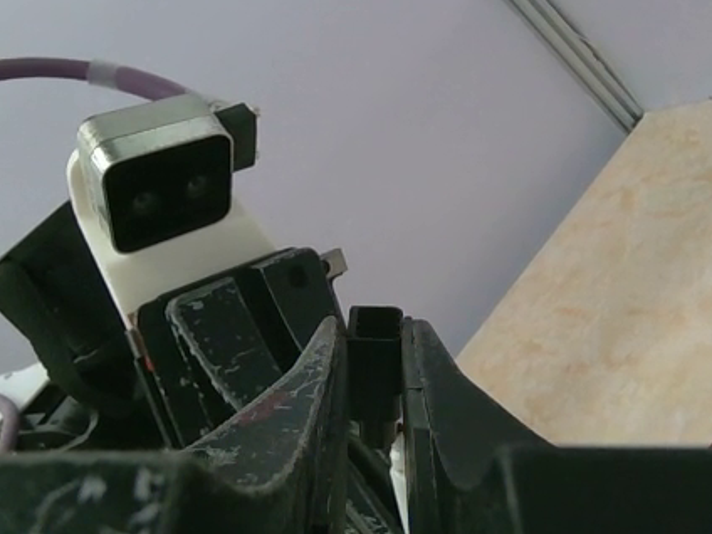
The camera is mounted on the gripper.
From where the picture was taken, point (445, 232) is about 884 mm away.
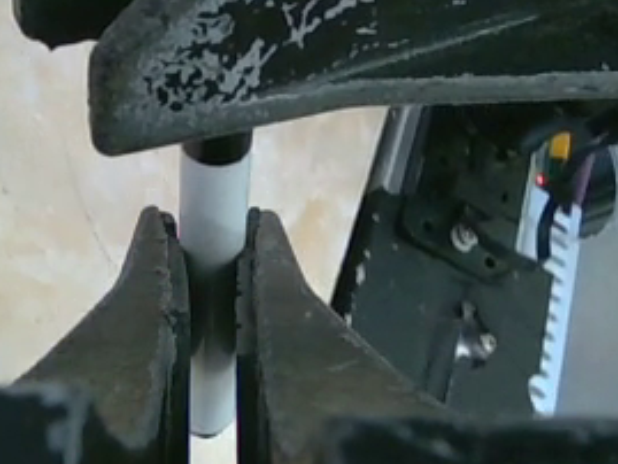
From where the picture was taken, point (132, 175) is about 391 mm away.
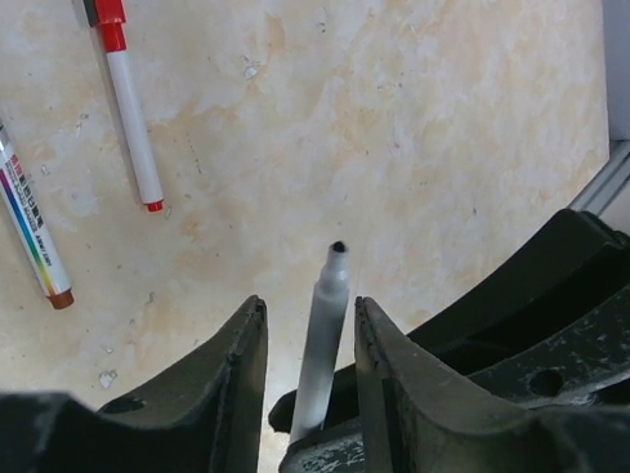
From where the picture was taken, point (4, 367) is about 208 mm away.
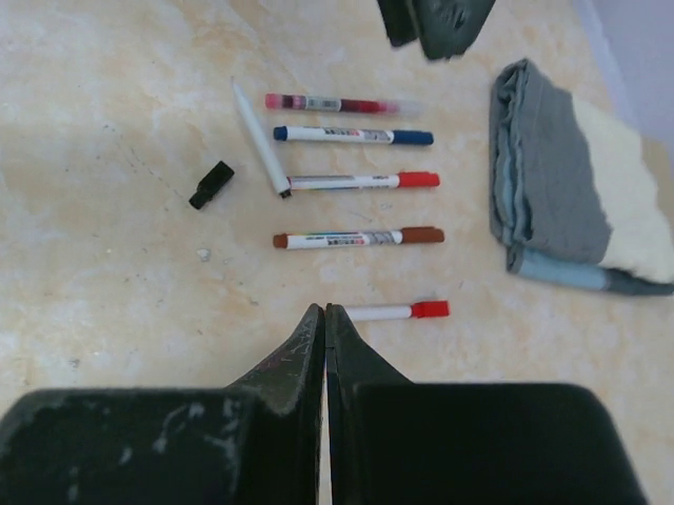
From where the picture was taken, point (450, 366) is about 319 mm away.
